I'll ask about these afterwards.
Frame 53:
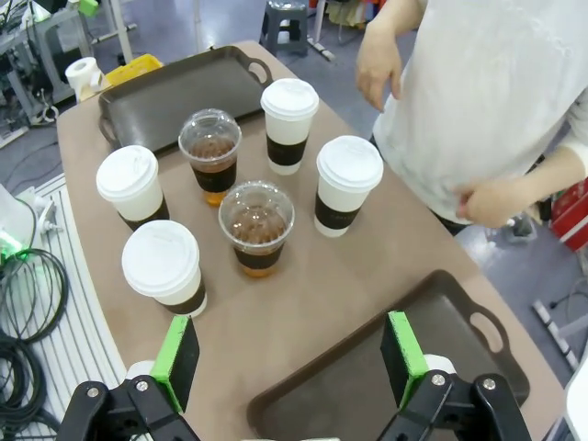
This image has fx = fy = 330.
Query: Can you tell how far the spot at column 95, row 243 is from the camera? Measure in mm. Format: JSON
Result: {"value_mm": 513}
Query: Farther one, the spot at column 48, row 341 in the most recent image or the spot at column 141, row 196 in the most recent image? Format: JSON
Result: {"value": "spot at column 48, row 341 in the most recent image"}
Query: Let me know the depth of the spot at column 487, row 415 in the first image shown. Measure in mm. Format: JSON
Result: {"value_mm": 73}
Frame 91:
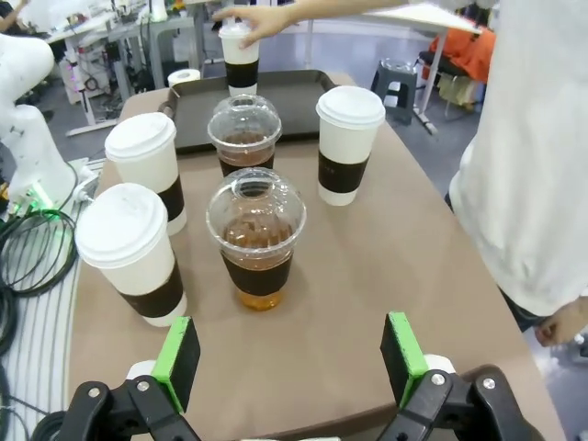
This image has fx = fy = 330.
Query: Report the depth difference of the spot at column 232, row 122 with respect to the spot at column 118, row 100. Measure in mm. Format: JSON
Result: {"value_mm": -2074}
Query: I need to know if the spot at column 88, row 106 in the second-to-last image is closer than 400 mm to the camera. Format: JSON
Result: {"value": false}
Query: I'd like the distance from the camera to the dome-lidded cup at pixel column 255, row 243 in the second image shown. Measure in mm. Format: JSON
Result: {"value_mm": 276}
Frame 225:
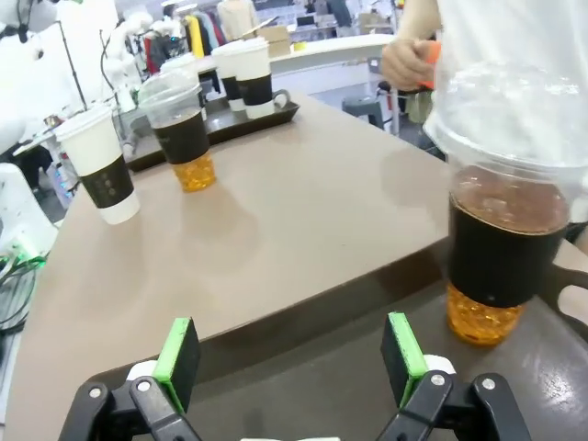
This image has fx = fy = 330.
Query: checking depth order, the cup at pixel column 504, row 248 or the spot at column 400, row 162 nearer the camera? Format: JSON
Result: {"value": "cup at pixel column 504, row 248"}
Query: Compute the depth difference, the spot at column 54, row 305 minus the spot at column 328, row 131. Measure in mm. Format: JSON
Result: {"value_mm": -262}
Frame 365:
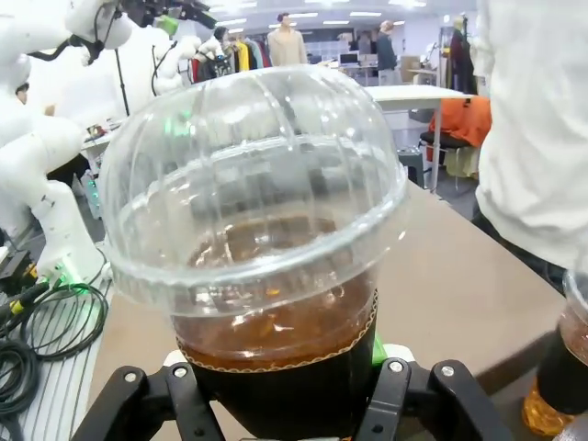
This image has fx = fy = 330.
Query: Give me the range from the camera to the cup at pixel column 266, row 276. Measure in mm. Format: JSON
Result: {"value_mm": 70}
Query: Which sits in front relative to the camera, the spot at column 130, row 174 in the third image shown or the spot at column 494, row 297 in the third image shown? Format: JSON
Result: {"value": "spot at column 494, row 297 in the third image shown"}
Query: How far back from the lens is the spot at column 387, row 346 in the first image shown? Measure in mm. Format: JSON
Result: {"value_mm": 126}
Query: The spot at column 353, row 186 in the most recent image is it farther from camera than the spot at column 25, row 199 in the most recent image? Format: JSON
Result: {"value": false}
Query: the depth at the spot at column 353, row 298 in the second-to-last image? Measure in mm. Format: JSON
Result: {"value_mm": 244}
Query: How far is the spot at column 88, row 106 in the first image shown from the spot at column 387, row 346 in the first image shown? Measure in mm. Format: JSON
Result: {"value_mm": 863}
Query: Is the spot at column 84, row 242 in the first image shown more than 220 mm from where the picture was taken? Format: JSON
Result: {"value": true}
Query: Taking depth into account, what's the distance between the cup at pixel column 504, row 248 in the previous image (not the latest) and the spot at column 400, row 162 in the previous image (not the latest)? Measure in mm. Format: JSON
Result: {"value_mm": 321}
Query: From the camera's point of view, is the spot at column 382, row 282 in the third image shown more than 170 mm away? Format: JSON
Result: {"value": true}
